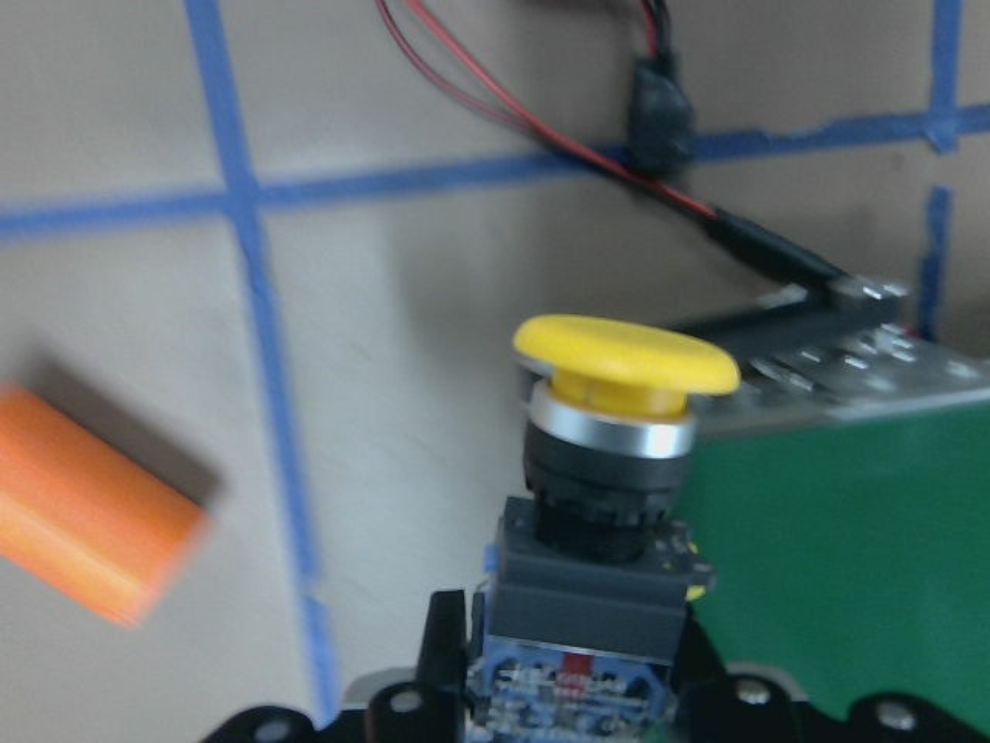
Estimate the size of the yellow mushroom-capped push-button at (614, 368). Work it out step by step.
True span ≈ 4.0 cm
Opposite edges: (518, 352), (733, 388)
Apparent span = √((733 − 518)² + (388 − 352)²) = 218 px
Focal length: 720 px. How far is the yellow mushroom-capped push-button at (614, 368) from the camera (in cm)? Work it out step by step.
Depth = focal length × true span / apparent span = 720 × 4.0 / 218 = 13.2 cm
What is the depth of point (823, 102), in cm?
24.4
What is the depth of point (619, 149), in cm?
24.3
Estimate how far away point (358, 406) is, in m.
0.264
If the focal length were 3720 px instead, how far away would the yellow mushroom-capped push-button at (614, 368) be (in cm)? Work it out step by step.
Depth = focal length × true span / apparent span = 3720 × 4.0 / 218 = 68.3 cm
